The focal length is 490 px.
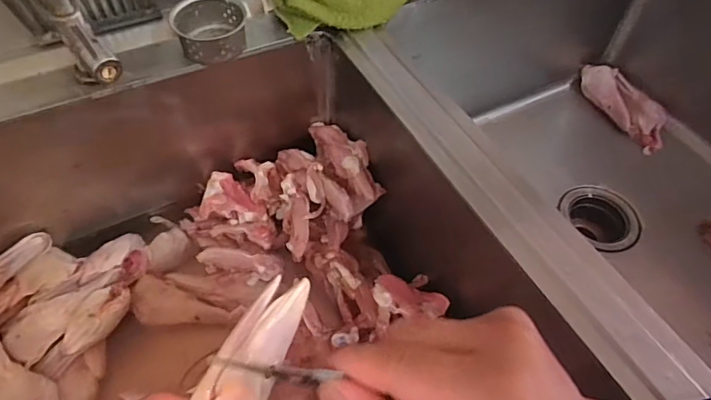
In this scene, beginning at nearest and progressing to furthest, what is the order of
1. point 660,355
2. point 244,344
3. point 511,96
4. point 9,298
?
point 244,344
point 660,355
point 9,298
point 511,96

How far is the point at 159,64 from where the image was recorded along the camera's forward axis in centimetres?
51.5

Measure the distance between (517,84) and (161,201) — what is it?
769 millimetres

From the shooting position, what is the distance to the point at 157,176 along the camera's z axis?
62.3cm

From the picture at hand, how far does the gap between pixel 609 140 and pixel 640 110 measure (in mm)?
85

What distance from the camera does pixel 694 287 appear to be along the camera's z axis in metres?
0.749

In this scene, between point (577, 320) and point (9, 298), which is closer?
point (577, 320)

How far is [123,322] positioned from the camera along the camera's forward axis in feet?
1.879

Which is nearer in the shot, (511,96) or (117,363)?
(117,363)

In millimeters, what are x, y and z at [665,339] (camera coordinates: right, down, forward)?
(213, 96, 335)

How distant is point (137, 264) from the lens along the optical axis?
59.3cm

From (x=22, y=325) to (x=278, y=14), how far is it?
1.428 ft

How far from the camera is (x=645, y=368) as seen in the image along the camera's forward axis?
0.324 m

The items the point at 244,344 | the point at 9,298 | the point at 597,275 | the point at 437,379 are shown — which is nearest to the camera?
the point at 437,379

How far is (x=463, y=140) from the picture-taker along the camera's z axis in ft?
1.464

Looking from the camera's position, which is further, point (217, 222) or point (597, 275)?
point (217, 222)

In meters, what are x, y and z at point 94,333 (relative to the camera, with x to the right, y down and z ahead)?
(-0.281, 0.145, 0.526)

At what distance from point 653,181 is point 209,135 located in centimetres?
70.6

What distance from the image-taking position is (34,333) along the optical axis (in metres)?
0.522

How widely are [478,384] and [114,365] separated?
49.9 cm

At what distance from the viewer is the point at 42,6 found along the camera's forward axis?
0.429 meters

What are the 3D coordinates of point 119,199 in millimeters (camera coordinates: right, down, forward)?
(-295, 0, 610)

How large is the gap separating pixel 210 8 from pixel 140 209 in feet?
0.874
